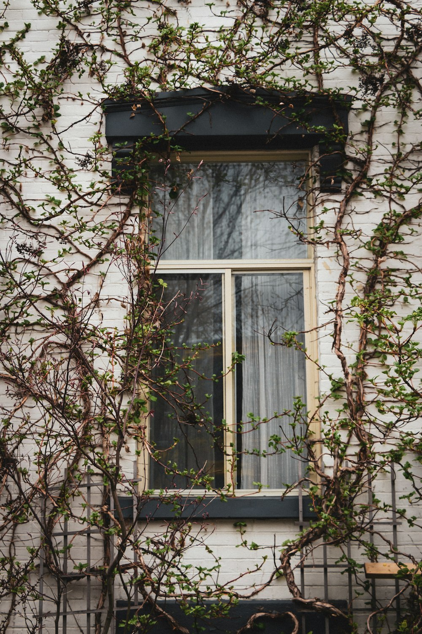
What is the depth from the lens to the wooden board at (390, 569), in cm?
341.0
